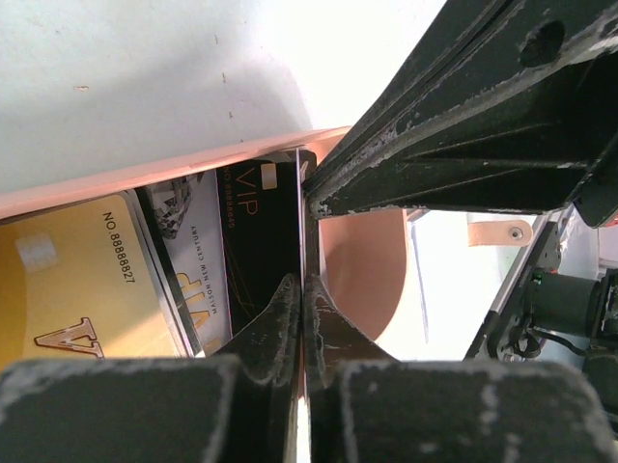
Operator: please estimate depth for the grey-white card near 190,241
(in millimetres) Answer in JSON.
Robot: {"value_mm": 160}
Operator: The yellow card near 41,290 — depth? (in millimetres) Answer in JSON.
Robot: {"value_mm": 121}
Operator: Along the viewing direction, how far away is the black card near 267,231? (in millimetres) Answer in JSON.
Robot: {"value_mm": 158}
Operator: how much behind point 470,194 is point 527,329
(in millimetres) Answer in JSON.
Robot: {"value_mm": 311}
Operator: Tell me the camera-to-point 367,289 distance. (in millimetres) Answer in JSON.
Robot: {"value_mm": 217}
